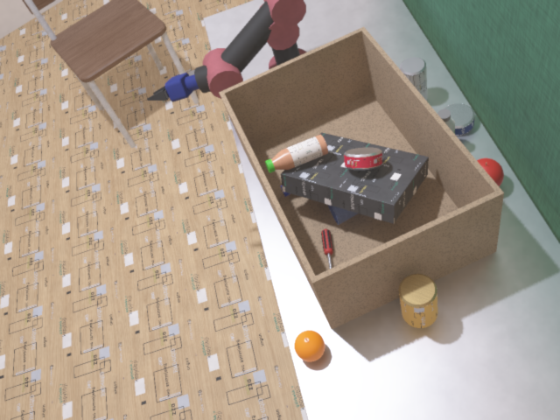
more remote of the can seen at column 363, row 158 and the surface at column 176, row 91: the surface at column 176, row 91
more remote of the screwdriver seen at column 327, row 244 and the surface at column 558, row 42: the screwdriver seen at column 327, row 244
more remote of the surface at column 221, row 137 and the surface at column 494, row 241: the surface at column 221, row 137
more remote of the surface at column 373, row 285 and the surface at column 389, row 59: the surface at column 389, row 59
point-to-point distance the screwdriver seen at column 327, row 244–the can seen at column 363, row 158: 0.7 feet
